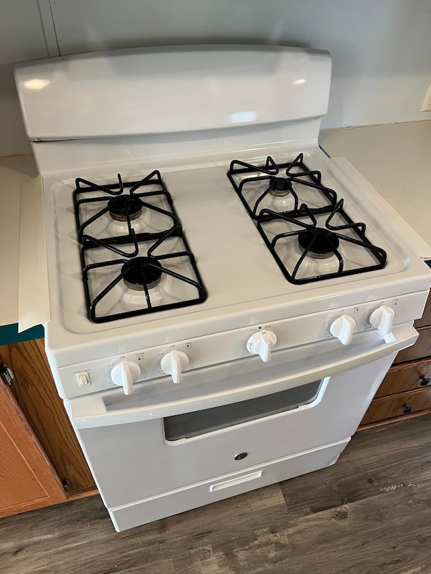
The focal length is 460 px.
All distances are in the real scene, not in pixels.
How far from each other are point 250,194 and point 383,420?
0.97 metres

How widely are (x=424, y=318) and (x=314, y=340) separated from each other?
42 cm

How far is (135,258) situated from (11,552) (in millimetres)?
1046

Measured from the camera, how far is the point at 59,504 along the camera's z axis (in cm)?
137

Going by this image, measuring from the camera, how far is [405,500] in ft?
4.66

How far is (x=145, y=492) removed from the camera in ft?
3.54

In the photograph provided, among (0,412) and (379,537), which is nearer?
(0,412)

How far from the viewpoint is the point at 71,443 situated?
107 cm

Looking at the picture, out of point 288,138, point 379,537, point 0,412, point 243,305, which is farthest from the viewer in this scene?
point 379,537

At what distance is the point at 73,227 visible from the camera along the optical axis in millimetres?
871

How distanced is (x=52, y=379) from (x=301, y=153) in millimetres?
750

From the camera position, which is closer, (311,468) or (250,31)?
(250,31)

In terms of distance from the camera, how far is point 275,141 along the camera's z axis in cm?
109

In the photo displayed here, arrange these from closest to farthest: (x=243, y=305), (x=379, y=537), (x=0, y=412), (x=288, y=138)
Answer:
(x=243, y=305), (x=0, y=412), (x=288, y=138), (x=379, y=537)

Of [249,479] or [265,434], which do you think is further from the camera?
[249,479]

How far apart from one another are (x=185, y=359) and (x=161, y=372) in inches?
2.1

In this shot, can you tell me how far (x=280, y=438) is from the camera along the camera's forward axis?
1.08 m

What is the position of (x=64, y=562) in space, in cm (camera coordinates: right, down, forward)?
(-42, 76, 126)

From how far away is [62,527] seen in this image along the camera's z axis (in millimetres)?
1329

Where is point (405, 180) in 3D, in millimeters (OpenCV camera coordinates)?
(457, -258, 1098)

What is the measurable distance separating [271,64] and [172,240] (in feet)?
1.55

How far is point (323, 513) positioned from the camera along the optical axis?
4.53ft

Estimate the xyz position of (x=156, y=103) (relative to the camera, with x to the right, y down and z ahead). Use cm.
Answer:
(-12, -38, 95)
